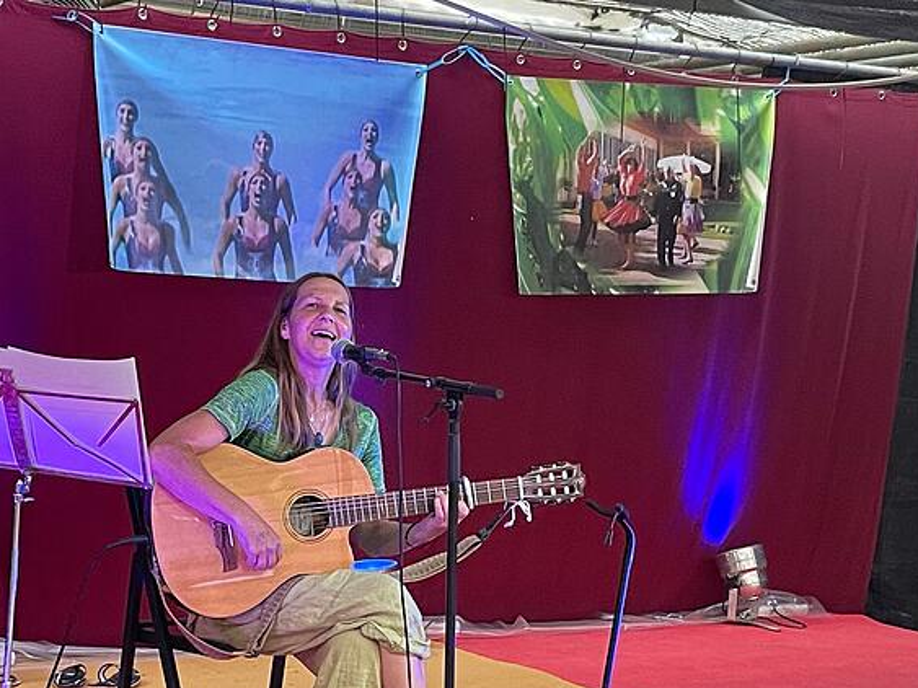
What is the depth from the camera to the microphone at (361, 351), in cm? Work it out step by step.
Opposite edges: (331, 347), (392, 356)
True size parallel to the image plane ≈ 13.7 cm
Size in the image = √((392 − 331)² + (356 − 347)²) = 62 px
Focal length ≈ 1650 px
Distance from the camera = focal length × true size / size in the image = 1650 × 13.7 / 62 = 364.6 cm
